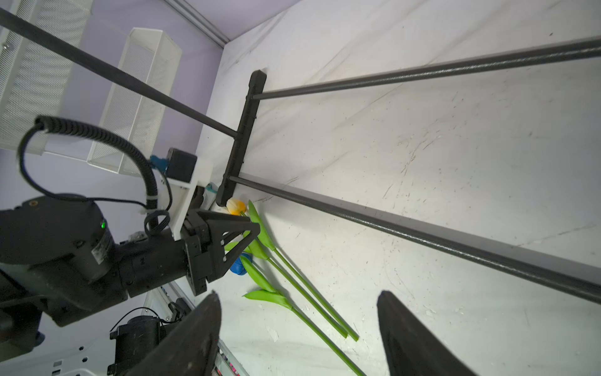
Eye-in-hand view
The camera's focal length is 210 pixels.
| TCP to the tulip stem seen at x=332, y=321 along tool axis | 114 mm |
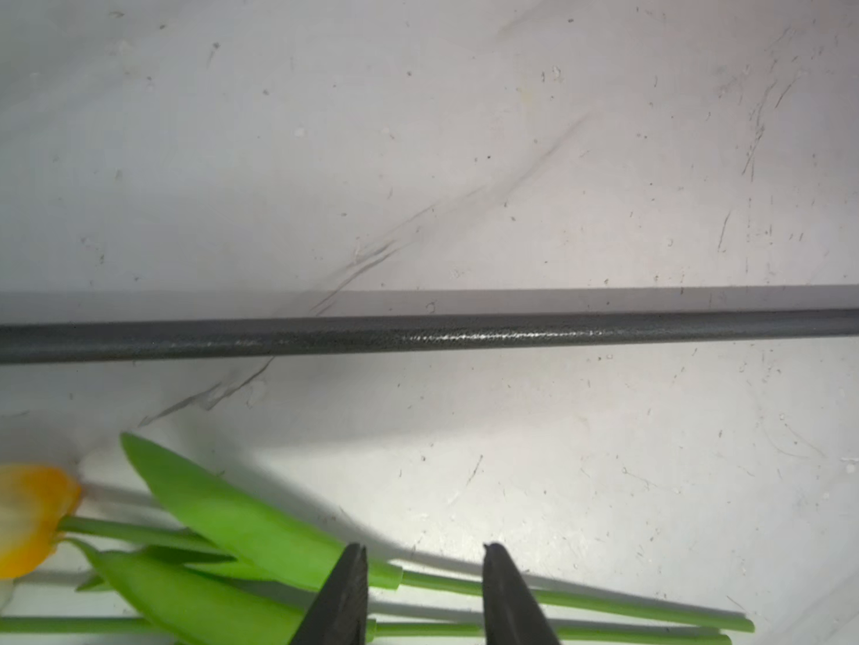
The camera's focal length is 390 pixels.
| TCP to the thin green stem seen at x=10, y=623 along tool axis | 23 mm |
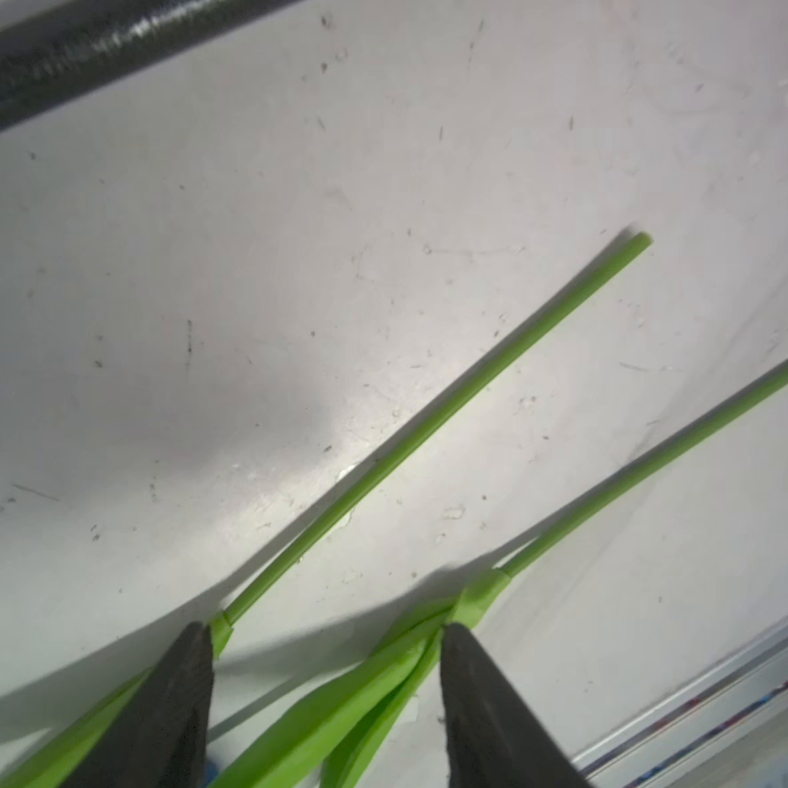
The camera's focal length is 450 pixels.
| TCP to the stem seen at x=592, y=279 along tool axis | 76 mm |
